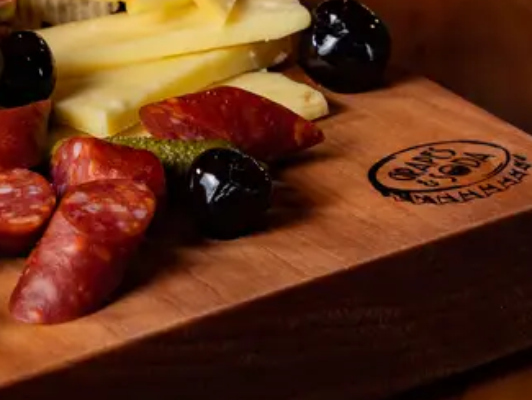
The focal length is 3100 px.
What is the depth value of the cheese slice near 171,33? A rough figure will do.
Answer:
about 79 cm
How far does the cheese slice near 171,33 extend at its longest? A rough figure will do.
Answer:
about 7 cm
